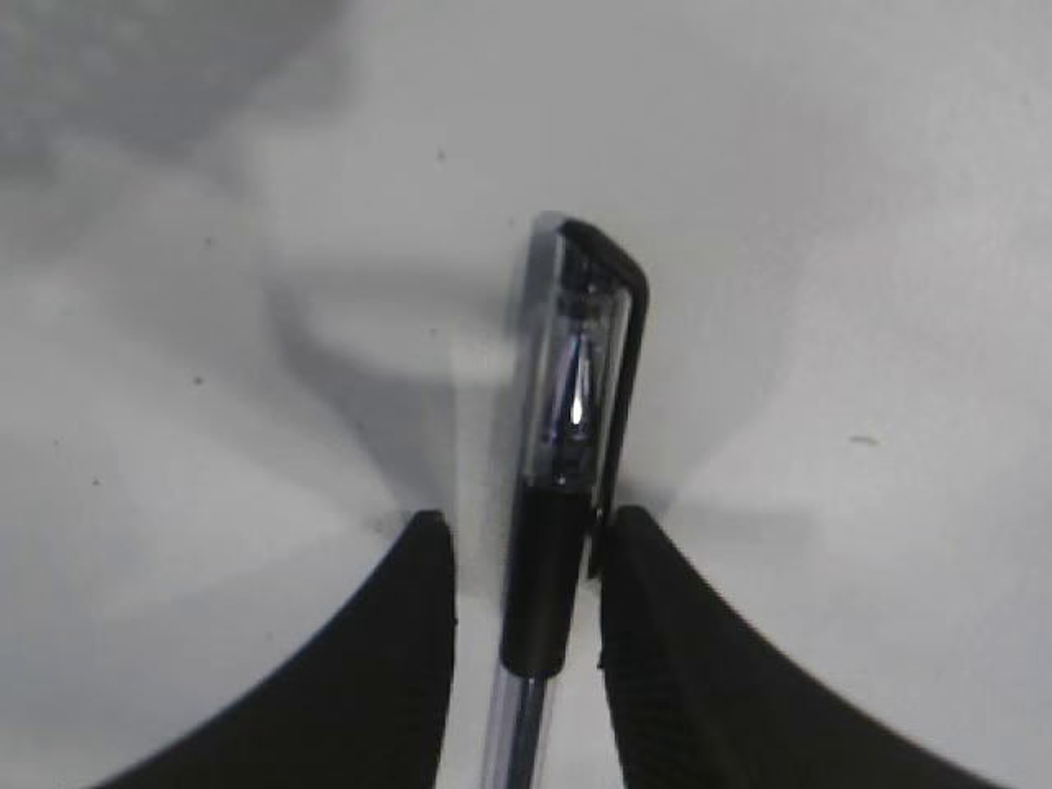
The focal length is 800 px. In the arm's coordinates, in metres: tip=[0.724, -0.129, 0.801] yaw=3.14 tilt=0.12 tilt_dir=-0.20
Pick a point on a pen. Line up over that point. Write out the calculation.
Pen: at (559, 544)
Where the gripper would land: (521, 531)
Gap right in the picture ≈ 0.006 m
Gap up in the picture ≈ 0.001 m
Picture right, in the arm's axes = (cos(yaw), sin(yaw)) = (cos(3.14), sin(3.14)) = (-1.000, 0.002)
Picture up, in the arm's axes = (-sin(yaw), cos(yaw)) = (-0.002, -1.000)
Move = gap right × picture right + gap up × picture up = 0.006 × (-1.000, 0.002) + 0.001 × (-0.002, -1.000) = (-0.006, -0.001) m
Goal = tip + move = (0.724, -0.129) + (-0.006, -0.001) = (0.718, -0.130) m
Length of the move = √((-0.006)² + (-0.001)²) = 0.006 m
Lined up to begin with (within 0.02 m)? 0.006 < 0.02, so yes
